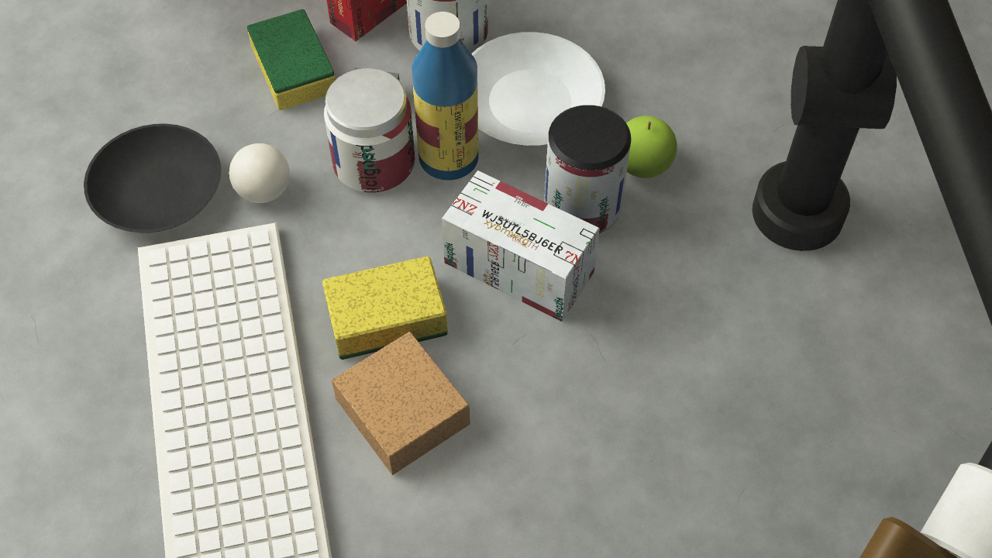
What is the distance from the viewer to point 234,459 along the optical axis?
3.447ft

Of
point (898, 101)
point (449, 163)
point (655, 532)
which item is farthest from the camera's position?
point (898, 101)

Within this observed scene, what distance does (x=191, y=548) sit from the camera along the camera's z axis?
1006 mm

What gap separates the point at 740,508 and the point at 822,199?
0.968 feet

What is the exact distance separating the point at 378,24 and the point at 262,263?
1.068 ft

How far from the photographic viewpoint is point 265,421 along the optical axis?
3.500ft

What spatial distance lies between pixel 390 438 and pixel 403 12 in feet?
1.706

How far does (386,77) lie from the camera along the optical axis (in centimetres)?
116.6

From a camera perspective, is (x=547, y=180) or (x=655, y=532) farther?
(x=547, y=180)

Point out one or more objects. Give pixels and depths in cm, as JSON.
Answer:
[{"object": "plate", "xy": [532, 84], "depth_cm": 128.5}]

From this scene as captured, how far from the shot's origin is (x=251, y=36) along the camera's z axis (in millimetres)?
1283

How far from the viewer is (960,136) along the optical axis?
86.8 cm

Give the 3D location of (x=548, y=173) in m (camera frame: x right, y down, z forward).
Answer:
(0.048, -0.097, 1.148)

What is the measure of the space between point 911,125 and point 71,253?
831 mm

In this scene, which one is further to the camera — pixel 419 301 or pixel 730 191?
pixel 730 191

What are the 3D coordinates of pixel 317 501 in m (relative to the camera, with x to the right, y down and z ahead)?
(-0.147, 0.182, 1.031)

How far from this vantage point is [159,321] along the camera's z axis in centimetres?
111.9

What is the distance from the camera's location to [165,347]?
1.105m
